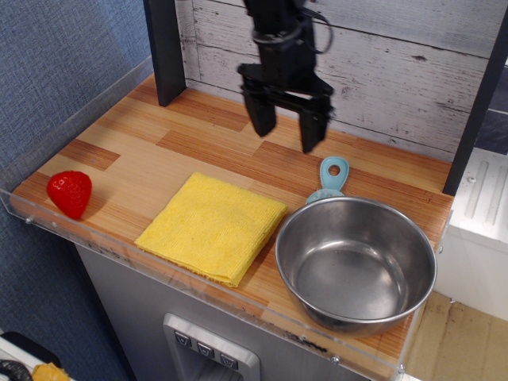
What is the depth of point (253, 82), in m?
0.44
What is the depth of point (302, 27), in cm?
39.2
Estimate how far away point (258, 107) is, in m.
0.45
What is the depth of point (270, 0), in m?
0.36
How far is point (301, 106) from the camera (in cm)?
42.1
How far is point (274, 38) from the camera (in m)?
0.38
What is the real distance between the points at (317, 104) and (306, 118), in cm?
1.5
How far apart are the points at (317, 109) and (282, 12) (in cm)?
8.5
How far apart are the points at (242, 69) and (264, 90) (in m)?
0.03
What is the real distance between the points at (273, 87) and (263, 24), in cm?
5.7
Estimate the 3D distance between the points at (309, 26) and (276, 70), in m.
0.04
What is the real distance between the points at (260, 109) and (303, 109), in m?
0.06
